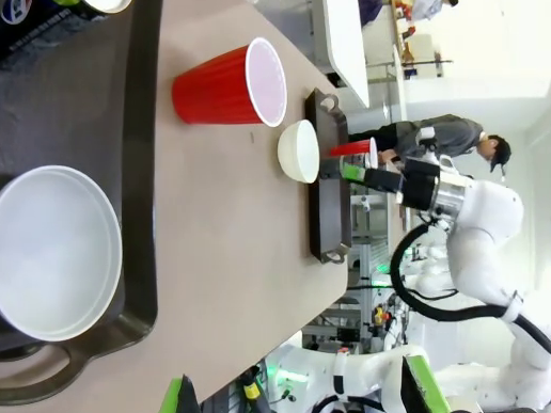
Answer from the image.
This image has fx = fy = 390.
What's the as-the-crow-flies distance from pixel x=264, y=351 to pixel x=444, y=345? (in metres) 2.12
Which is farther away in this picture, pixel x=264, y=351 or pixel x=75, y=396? pixel x=264, y=351
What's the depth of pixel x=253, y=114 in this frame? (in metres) 0.38
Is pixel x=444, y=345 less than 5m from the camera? Yes.
